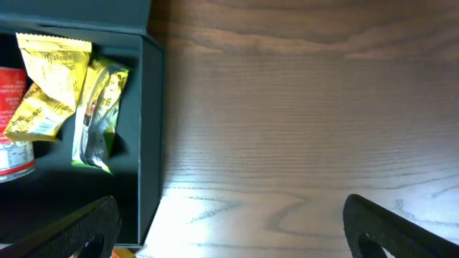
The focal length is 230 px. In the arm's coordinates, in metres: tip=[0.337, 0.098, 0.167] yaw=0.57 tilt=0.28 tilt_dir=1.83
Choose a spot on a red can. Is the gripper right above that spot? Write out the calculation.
Red can: pixel (16, 151)
Where the gripper would land: (214, 133)
Gap right in the image ≈ -0.181 m
Gap up in the image ≈ -0.006 m
Image right, in the arm's axes = (cos(yaw), sin(yaw)) = (cos(0.57), sin(0.57)) = (0.842, 0.540)
Image up, in the arm's axes = (-sin(yaw), cos(yaw)) = (-0.540, 0.842)
Move = gap right · image right + gap up · image up = -0.181 · (0.842, 0.540) + (-0.006) · (-0.540, 0.842) = (-0.149, -0.103) m
Target = tip + move = (0.337, 0.098) + (-0.149, -0.103) = (0.188, -0.005) m
Length of the move = √((-0.149)² + (-0.103)²) = 0.181 m
Lined up (within 0.02 m)? 0.181 ≥ 0.02, so no
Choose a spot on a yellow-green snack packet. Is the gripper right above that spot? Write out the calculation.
Yellow-green snack packet: pixel (96, 117)
Where the gripper would land: (214, 133)
Gap right in the image ≈ -0.114 m
Gap up in the image ≈ 0.023 m
Image right, in the arm's axes = (cos(yaw), sin(yaw)) = (cos(0.57), sin(0.57)) = (0.842, 0.540)
Image up, in the arm's axes = (-sin(yaw), cos(yaw)) = (-0.540, 0.842)
Move = gap right · image right + gap up · image up = -0.114 · (0.842, 0.540) + 0.023 · (-0.540, 0.842) = (-0.108, -0.042) m
Target = tip + move = (0.337, 0.098) + (-0.108, -0.042) = (0.229, 0.056) m
Length of the move = √((-0.108)² + (-0.042)²) = 0.116 m
Lined up (within 0.02 m)? 0.116 ≥ 0.02, so no
